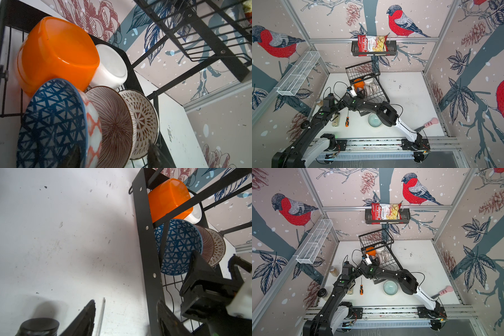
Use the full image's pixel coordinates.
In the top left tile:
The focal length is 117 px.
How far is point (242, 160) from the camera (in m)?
0.506
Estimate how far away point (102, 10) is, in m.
0.394
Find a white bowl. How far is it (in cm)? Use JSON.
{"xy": [111, 66], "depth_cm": 25.1}
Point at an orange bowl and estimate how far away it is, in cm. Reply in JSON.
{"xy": [56, 51], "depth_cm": 13.9}
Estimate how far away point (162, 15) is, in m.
0.410
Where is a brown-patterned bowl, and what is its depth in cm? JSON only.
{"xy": [143, 124], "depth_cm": 22.6}
